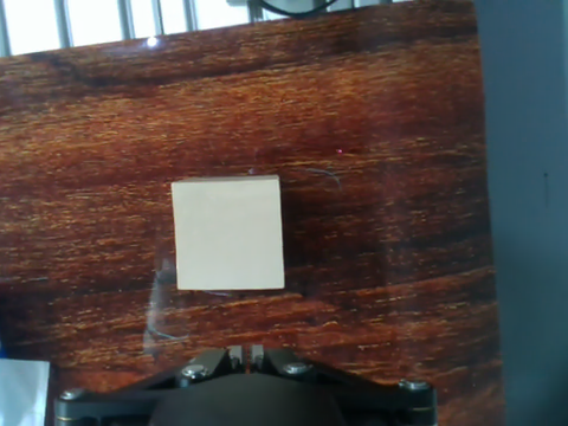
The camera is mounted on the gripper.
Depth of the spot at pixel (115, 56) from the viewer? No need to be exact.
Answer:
~13 in
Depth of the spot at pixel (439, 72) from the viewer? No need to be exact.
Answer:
~13 in
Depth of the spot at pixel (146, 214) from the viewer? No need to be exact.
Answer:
~14 in
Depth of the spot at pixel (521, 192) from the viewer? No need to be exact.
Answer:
~14 in
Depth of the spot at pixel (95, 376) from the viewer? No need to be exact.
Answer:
~14 in
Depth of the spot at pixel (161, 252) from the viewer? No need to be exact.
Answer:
~14 in
